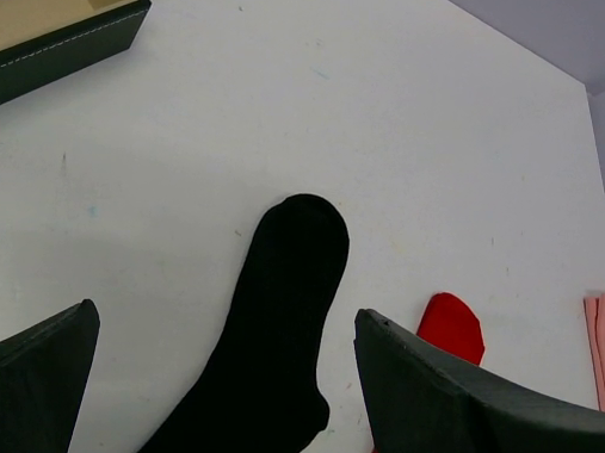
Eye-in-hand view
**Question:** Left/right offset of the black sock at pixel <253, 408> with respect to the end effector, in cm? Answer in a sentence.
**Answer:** The left-right offset of the black sock at pixel <253, 408> with respect to the end effector is 1.3 centimeters right.

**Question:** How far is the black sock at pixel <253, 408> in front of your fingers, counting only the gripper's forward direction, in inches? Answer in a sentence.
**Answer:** Ignoring sideways offset, the black sock at pixel <253, 408> is ahead of the fingertips along the gripper's axis by 1.7 inches.

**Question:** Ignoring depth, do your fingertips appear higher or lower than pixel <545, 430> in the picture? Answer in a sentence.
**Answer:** In the picture, the fingertips appear higher than pixel <545, 430>.

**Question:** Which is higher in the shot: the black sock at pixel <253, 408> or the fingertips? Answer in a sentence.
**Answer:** In the shot, the fingertips appear higher than the black sock at pixel <253, 408>.

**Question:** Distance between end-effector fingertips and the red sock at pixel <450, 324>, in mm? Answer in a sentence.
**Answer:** The separation between the fingertips and the red sock at pixel <450, 324> measures 346 millimeters.

